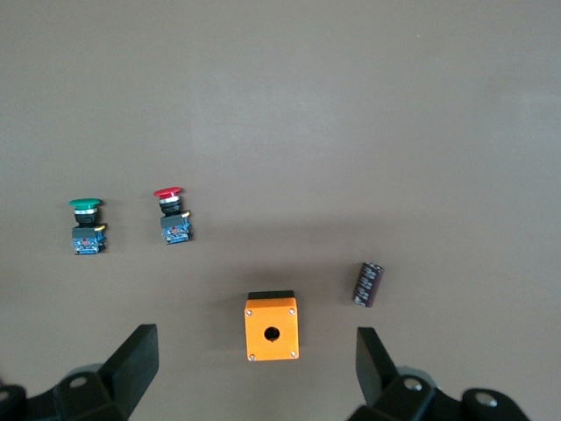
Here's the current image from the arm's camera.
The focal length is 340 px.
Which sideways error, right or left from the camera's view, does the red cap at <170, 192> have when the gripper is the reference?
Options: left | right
left
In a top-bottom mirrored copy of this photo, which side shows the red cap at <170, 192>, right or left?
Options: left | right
left
